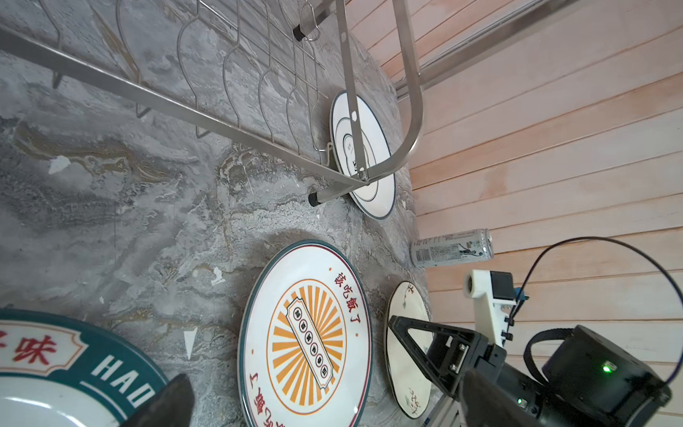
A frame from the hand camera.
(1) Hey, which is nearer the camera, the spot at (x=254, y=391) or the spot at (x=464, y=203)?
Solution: The spot at (x=254, y=391)
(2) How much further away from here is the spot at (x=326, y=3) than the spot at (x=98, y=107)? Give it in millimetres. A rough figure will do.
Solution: 186 mm
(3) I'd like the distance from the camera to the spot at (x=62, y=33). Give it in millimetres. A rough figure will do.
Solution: 171 mm
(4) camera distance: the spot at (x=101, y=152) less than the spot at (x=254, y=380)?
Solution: Yes
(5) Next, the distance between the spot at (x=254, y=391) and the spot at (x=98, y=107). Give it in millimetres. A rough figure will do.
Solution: 224 mm
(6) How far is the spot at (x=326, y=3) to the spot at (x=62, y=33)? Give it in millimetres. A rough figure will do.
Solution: 287 mm
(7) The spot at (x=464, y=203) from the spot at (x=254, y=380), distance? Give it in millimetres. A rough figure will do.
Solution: 613 mm
